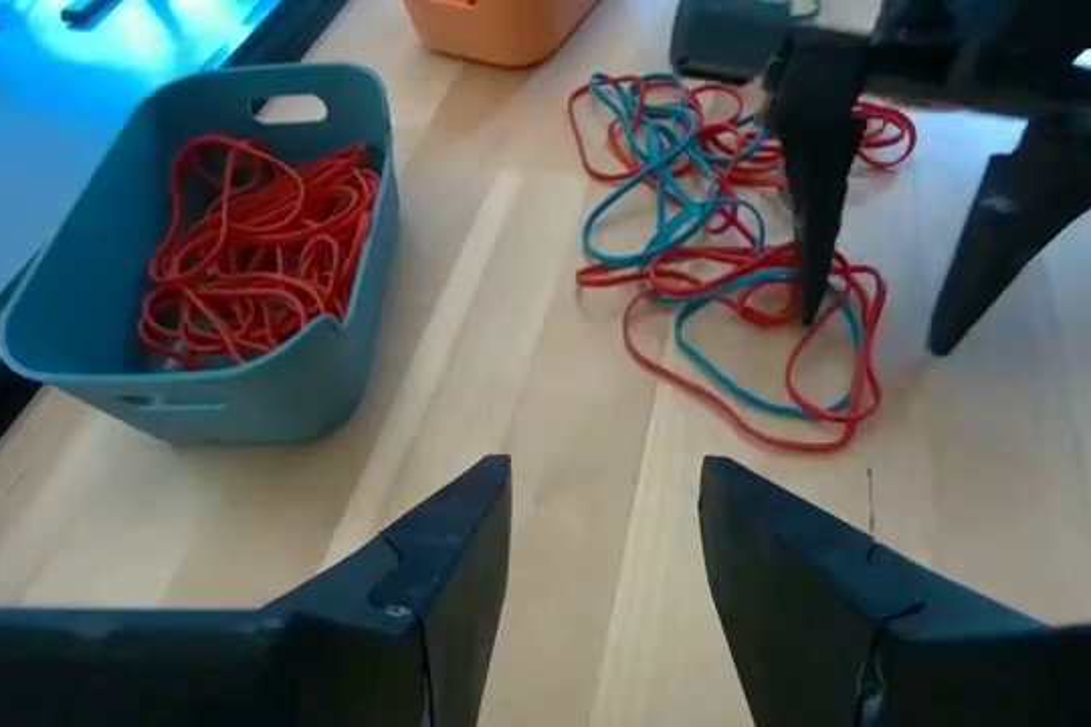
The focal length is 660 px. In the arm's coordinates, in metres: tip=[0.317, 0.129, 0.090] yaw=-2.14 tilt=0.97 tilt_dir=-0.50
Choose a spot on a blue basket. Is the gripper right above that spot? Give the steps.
Blue basket: pixel (275, 400)
Where the gripper would land: (619, 635)
Gap right in the image ≈ -0.103 m
Gap up in the image ≈ 0.062 m
Image right, in the arm's axes = (cos(yaw), sin(yaw)) = (cos(-2.14), sin(-2.14)) = (-0.539, -0.842)
Image up, in the arm's axes = (-sin(yaw), cos(yaw)) = (0.842, -0.539)
Move = gap right × image right + gap up × image up = -0.103 × (-0.539, -0.842) + 0.062 × (0.842, -0.539) = (0.108, 0.053) m
New position = tip + move = (0.317, 0.129) + (0.108, 0.053) = (0.425, 0.182) m
Length of the move = √(0.108² + 0.053²) = 0.120 m
Lined up (within 0.02 m)? 0.120 ≥ 0.02, so no
